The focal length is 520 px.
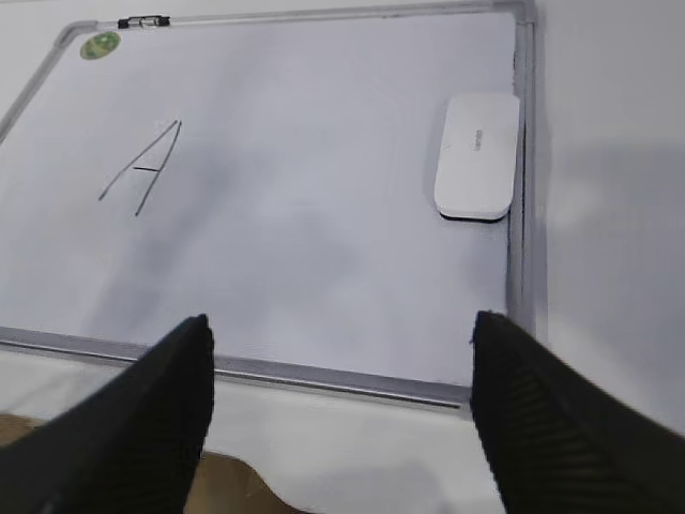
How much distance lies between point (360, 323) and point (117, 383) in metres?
0.327

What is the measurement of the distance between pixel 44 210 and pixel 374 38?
39.9cm

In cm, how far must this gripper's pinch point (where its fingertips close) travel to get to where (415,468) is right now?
26.8

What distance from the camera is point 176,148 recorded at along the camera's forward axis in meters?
0.560

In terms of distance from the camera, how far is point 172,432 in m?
0.097

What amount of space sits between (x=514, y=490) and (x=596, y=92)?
1.583ft

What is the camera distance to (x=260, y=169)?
1.704ft

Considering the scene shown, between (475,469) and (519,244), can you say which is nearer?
(475,469)

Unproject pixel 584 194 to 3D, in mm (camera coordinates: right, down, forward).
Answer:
(199, -36, 439)

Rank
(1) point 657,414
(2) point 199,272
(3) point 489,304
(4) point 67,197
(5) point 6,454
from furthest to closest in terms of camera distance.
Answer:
(4) point 67,197 → (2) point 199,272 → (3) point 489,304 → (1) point 657,414 → (5) point 6,454

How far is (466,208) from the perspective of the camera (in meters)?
0.416

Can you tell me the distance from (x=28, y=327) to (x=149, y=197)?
0.517 ft

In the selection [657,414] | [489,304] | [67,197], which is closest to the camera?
[657,414]

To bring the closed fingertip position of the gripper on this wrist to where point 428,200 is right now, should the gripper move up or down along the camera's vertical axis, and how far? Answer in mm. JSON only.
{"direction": "up", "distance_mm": 57}

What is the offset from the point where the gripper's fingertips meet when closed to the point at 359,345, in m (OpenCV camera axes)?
(0.012, 0.057, 0.277)

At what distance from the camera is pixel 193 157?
547mm

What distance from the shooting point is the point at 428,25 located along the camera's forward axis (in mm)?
590

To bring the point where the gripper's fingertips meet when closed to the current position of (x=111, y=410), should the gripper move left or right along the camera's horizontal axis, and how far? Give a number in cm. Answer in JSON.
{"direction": "left", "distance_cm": 3.4}

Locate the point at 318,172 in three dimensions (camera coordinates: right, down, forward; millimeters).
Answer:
(-26, -62, 502)

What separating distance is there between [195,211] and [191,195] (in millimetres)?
22

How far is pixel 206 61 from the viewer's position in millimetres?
634

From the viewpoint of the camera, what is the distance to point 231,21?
0.665 meters

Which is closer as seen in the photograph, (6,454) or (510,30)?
(6,454)

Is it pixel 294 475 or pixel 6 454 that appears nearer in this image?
pixel 6 454

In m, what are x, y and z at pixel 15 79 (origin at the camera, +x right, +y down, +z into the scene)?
(-0.430, -0.206, 0.691)

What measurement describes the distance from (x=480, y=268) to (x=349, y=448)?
0.167 meters

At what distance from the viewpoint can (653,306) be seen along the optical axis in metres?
0.379
